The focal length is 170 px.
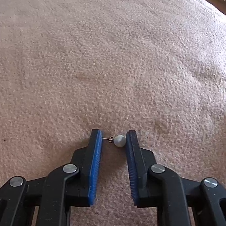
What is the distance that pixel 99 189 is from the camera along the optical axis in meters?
0.110

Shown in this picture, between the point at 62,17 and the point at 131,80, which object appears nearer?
the point at 131,80

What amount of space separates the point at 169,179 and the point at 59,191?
0.048 meters

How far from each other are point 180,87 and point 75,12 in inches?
6.63

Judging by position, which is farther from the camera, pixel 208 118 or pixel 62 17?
pixel 62 17

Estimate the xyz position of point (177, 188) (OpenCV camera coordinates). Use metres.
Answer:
(0.027, 0.033, 0.067)

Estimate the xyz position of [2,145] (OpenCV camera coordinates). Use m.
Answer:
(-0.085, 0.028, 0.114)

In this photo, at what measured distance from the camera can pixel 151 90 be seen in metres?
0.152

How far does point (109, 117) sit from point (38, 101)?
6.0 centimetres

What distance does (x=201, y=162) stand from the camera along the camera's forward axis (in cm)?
12.6

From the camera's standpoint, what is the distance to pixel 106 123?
0.438ft

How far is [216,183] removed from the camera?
0.221 feet

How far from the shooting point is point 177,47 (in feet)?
0.607

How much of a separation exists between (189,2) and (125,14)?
15.6 cm

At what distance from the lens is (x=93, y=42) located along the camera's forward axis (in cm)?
17.5

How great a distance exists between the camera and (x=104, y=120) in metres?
0.135

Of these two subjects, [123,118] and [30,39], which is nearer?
[123,118]

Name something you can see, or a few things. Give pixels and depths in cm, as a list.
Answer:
- pink fleece blanket [83, 48]: 16.9 cm
